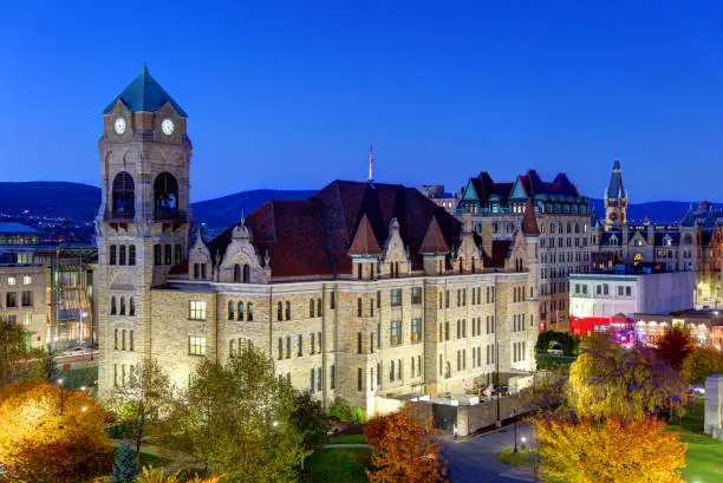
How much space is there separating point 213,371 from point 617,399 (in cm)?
3454

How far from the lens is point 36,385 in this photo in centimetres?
7075

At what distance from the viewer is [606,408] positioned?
243ft

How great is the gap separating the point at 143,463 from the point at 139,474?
8658 mm

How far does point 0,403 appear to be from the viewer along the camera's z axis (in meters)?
68.1

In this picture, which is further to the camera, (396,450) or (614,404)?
(614,404)

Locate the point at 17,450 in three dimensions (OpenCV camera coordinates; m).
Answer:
(-23.07, 14.01, 61.44)

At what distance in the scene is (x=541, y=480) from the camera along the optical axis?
217ft

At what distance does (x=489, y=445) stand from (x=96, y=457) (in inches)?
1277

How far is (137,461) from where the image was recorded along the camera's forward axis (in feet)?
221

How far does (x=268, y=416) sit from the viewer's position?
6341cm

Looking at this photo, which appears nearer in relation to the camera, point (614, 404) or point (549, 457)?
point (549, 457)

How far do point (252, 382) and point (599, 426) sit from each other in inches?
1000

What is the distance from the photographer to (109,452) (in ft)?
219

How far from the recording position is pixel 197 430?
205 feet

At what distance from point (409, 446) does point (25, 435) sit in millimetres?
26192

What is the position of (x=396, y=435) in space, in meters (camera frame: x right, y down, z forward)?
(2.43, 13.49, 63.88)

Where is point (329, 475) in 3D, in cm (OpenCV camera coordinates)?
(-241, 1734, 6800)

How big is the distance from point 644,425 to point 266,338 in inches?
1321

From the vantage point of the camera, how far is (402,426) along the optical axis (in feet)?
214
